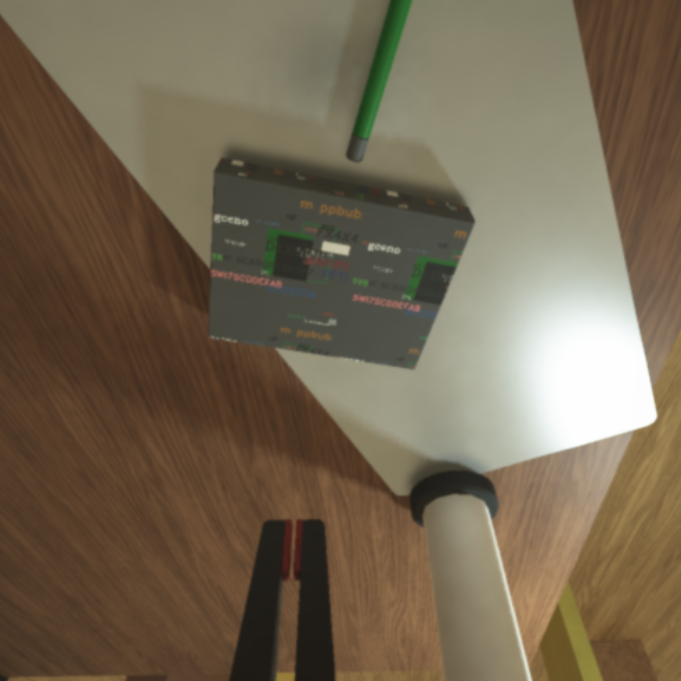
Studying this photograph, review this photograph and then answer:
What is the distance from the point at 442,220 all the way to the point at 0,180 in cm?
27.6

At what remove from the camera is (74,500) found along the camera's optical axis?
1.732 ft

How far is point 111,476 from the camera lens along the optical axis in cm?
50.0

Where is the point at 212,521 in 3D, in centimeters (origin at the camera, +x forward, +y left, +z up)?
(55.2, 14.7, -20.7)

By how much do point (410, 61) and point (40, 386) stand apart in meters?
0.384

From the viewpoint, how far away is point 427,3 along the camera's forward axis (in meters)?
0.250

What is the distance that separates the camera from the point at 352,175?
0.304 metres

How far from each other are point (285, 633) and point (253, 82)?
774 millimetres

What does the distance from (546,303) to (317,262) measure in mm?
174

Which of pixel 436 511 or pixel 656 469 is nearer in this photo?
pixel 436 511

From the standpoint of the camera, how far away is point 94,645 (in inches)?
31.39

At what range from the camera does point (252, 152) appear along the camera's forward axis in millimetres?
296

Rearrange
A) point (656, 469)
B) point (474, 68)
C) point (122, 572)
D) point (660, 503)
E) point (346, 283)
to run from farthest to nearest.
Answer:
point (660, 503) → point (656, 469) → point (122, 572) → point (346, 283) → point (474, 68)

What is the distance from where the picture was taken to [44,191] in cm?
31.1

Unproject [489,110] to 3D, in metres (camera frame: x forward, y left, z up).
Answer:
(0.281, -0.084, 0.130)

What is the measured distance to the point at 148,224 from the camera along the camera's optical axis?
0.325 metres
